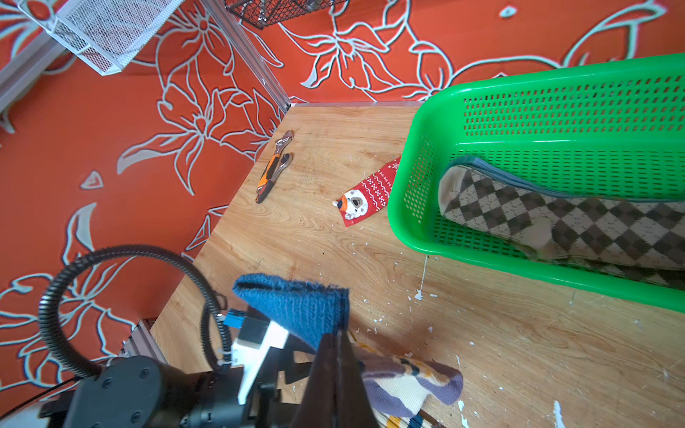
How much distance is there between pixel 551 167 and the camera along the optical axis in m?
0.35

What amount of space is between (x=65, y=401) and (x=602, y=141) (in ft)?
2.26

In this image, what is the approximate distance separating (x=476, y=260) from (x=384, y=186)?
0.24 meters

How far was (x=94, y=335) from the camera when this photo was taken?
572mm

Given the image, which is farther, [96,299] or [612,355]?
[96,299]

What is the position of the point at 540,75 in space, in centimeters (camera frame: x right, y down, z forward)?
(27.9, -17.0, 32.5)

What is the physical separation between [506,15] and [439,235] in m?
0.33

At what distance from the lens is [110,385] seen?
0.629ft

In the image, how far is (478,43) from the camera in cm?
41.9

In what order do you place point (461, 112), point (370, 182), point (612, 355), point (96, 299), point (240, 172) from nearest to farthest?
point (612, 355) < point (461, 112) < point (370, 182) < point (96, 299) < point (240, 172)

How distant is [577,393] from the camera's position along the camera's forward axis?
25.0cm

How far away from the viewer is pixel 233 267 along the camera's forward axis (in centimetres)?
57.1

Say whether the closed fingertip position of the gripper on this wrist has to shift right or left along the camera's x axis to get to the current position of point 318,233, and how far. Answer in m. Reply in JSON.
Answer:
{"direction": "left", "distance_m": 0.035}

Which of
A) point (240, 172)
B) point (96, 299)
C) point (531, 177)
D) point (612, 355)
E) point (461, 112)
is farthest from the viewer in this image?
point (240, 172)

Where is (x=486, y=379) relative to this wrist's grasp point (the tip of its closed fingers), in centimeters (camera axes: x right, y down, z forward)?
(18.0, 13.9, 19.1)

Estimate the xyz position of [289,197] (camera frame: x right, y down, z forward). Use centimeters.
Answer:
(-11.3, -2.8, 59.6)

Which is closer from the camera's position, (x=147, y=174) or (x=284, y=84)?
(x=147, y=174)

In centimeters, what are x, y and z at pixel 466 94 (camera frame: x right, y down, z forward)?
(20.6, -16.8, 37.5)

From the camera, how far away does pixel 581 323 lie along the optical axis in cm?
27.2

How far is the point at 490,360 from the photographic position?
0.29 m

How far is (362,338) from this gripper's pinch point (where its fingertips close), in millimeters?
309

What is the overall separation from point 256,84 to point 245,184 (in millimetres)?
305

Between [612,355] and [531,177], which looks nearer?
[612,355]

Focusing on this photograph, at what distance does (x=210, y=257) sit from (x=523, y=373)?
0.65 metres

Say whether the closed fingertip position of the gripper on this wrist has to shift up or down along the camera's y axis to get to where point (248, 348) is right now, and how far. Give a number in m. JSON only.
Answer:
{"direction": "down", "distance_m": 0.074}

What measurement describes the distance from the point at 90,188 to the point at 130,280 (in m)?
0.23

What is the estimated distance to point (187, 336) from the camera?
53.4 cm
